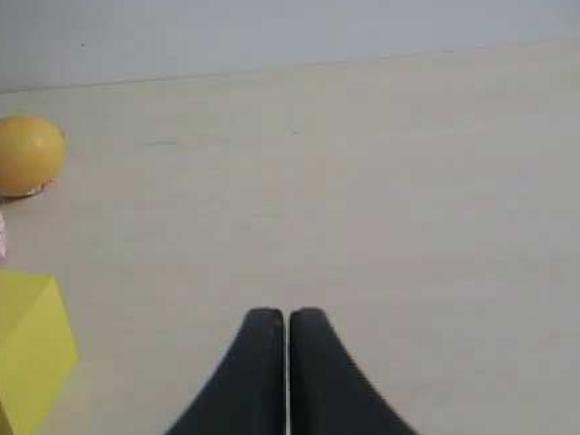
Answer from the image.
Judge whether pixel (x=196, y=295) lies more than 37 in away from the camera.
no
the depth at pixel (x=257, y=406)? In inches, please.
about 3.3 in
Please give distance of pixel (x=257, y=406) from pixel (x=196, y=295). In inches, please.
about 12.7 in
